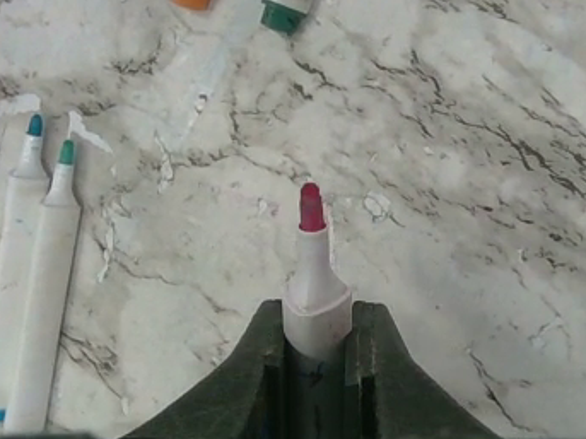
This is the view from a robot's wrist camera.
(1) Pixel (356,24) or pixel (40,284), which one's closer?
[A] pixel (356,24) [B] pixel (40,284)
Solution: [A]
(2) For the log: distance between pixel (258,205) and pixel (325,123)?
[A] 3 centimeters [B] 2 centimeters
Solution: [A]
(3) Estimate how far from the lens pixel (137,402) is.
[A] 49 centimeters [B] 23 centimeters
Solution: [B]
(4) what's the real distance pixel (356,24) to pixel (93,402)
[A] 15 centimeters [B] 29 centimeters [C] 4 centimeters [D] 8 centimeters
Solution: [A]
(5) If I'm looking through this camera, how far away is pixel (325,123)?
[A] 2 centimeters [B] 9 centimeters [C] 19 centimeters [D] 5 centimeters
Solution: [C]
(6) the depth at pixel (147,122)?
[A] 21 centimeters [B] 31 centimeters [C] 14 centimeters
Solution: [A]
